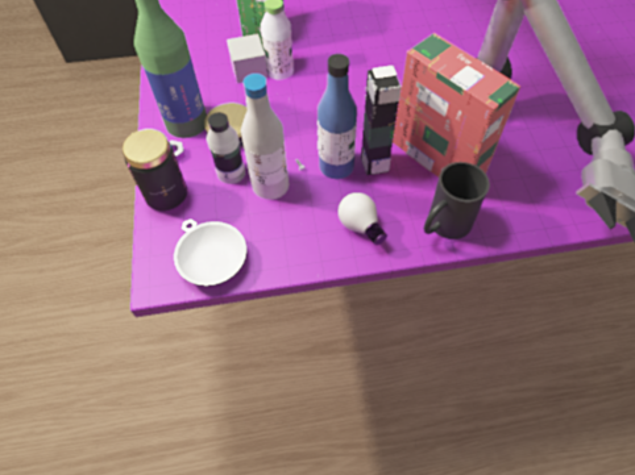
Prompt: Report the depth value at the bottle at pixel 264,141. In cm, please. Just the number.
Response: 75.8

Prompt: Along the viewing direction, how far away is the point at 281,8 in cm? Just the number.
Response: 90.0

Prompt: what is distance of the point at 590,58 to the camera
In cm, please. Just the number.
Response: 103.6

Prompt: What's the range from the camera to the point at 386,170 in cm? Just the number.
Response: 89.9

